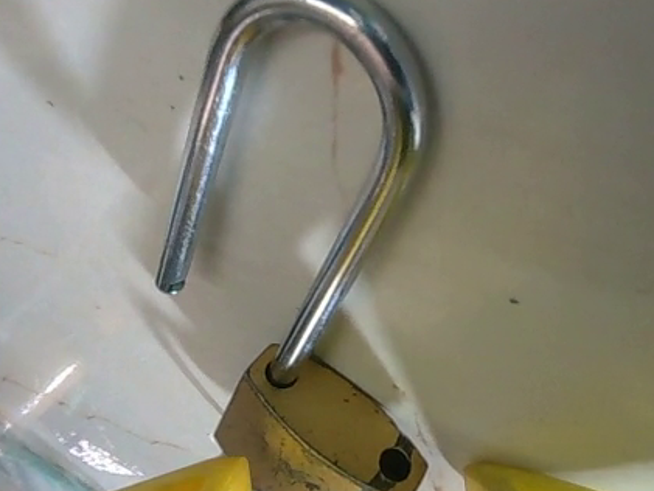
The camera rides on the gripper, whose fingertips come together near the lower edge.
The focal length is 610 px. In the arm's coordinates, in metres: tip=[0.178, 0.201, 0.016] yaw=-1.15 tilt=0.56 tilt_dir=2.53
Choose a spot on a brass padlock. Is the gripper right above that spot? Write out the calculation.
Brass padlock: pixel (333, 462)
Going straight down, the gripper lands at: (367, 487)
Offset right in the picture ≈ -0.002 m
Offset up in the picture ≈ 0.014 m
Picture right, in the arm's axes = (cos(yaw), sin(yaw)) = (cos(-1.15), sin(-1.15)) = (0.408, -0.913)
Picture up, in the arm's axes = (-sin(yaw), cos(yaw)) = (0.913, 0.408)
Move = offset right · picture right + offset up · picture up = -0.002 · (0.408, -0.913) + 0.014 · (0.913, 0.408) = (0.012, 0.008) m
New position = tip + move = (0.178, 0.201) + (0.012, 0.008) = (0.190, 0.209) m
Length of the move = √(0.012² + 0.008²) = 0.014 m
Lined up (within 0.02 m)? 0.014 < 0.02, so yes
